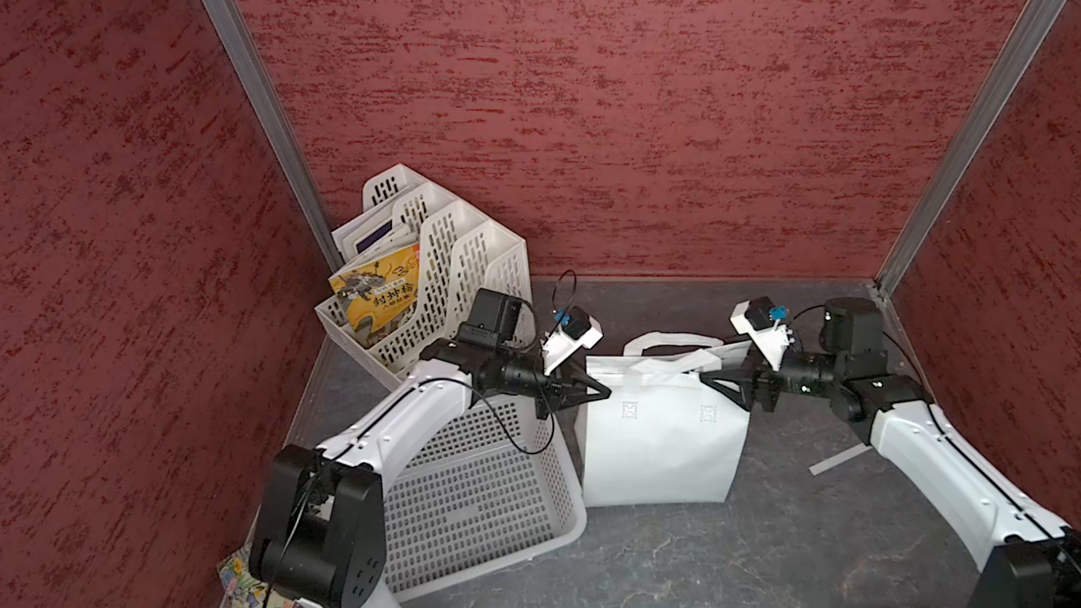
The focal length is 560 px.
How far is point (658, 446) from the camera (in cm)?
81.8
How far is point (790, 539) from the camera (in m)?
0.879
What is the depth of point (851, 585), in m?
0.841
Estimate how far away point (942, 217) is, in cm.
109.0
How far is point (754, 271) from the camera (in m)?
1.265
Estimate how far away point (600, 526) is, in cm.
89.4
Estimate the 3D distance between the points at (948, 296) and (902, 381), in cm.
56.8
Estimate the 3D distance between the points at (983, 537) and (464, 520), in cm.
68.6
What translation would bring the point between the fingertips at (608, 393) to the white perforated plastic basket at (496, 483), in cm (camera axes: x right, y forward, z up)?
-18.1, 13.3, -16.3
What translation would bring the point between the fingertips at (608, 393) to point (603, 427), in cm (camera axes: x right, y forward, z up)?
-0.6, 1.1, -5.0
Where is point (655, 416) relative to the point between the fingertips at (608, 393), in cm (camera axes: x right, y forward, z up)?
6.8, 0.8, -3.4
